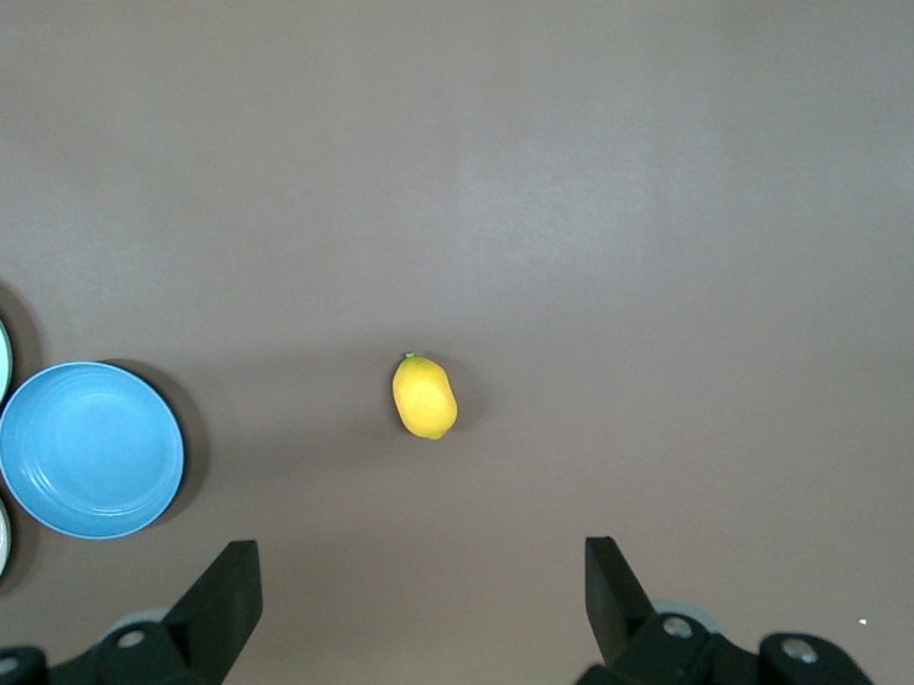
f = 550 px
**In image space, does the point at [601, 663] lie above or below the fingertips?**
Below

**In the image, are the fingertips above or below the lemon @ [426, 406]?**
Below

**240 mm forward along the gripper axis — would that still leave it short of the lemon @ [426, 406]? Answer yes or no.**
Yes

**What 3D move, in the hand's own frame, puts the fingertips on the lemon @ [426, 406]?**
19 mm to the left, 45 mm down and 379 mm forward

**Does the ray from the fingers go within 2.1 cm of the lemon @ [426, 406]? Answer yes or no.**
No

